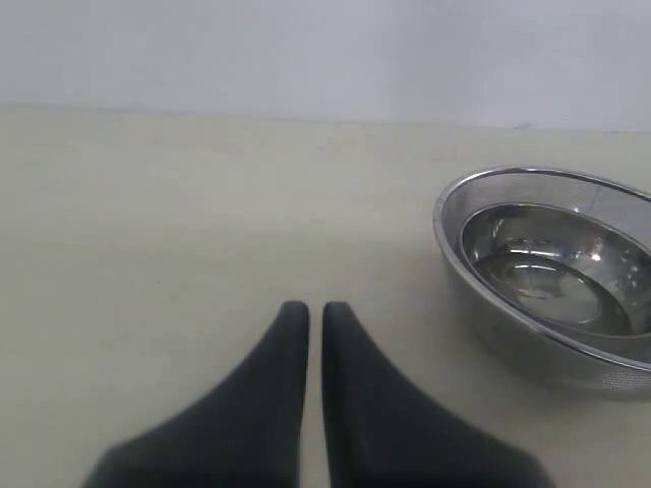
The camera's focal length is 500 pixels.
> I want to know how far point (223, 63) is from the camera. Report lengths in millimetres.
629
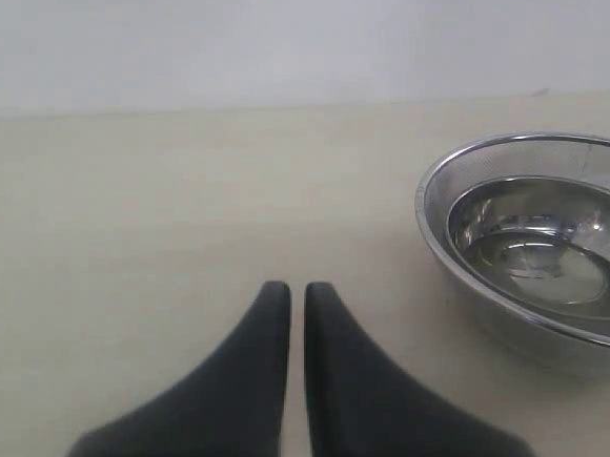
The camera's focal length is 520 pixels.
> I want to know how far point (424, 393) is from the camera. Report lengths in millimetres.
73
